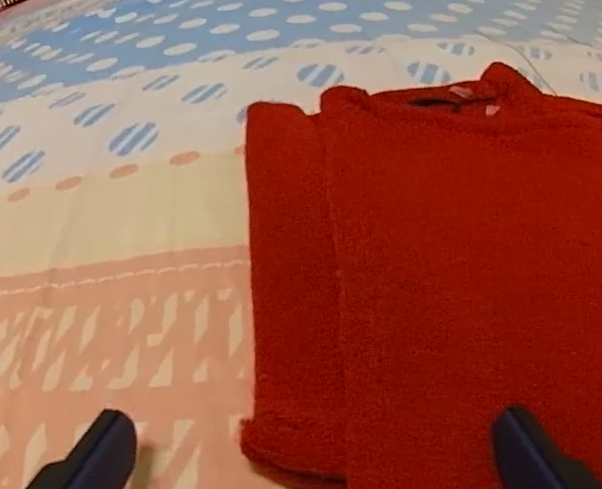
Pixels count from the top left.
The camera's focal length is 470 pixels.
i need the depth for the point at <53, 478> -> 3.0 inches.
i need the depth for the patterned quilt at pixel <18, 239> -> 7.4 inches.
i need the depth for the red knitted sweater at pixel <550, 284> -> 5.7 inches.
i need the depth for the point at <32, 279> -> 6.7 inches.
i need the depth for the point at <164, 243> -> 7.0 inches.
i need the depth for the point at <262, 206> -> 7.1 inches.
